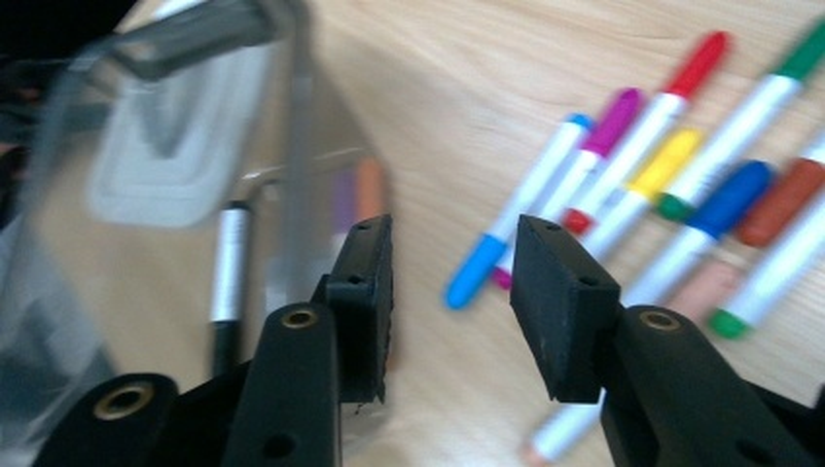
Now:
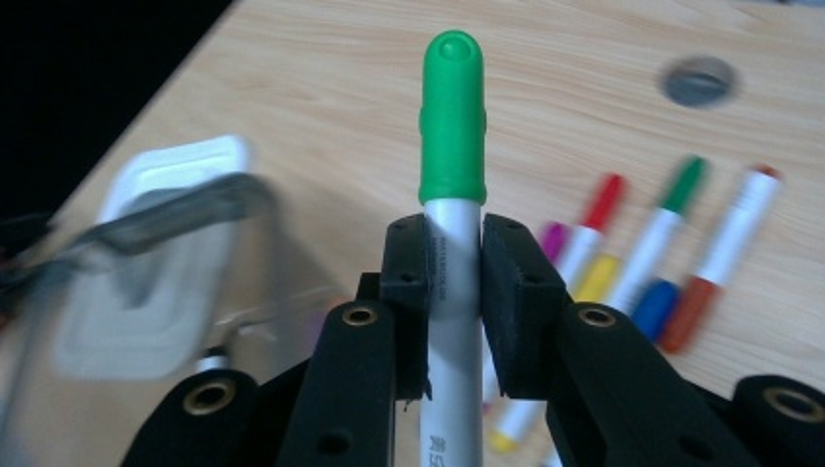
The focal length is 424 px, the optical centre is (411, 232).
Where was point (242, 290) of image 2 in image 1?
[270, 147]
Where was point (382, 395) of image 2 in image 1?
on the gripper
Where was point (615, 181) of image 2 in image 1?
[717, 44]
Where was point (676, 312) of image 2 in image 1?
[766, 198]
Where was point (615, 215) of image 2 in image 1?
[709, 86]
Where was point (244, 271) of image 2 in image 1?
[273, 127]
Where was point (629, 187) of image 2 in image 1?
[733, 53]
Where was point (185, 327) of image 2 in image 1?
[211, 179]
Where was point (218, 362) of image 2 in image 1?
[240, 216]
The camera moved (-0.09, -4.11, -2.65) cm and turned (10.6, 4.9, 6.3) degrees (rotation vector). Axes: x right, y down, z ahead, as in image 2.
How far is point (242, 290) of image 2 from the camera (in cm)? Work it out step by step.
Match in image 1: (270, 147)
Lens distortion: small
With the camera's turn undone = (270, 147) rotated by (-10.6, -4.9, -6.3) degrees = (227, 243)
Shift in y = 243 − 290 = -47 px
Pixels from centre = 243 − 232 = 11 px
Depth = (focal length × move down − pixels from centre × move ahead) ÷ shift = (424 × (-4.11) − 11 × (-2.65)) ÷ (-47) = (-1742.64 − (-29.15)) ÷ (-47) = -1713.49 ÷ (-47) = 36.5 cm
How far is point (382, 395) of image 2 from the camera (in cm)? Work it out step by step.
Match in image 1: it moves with the camera, so can't triangulate
Estimated depth ≈ 5.5 cm
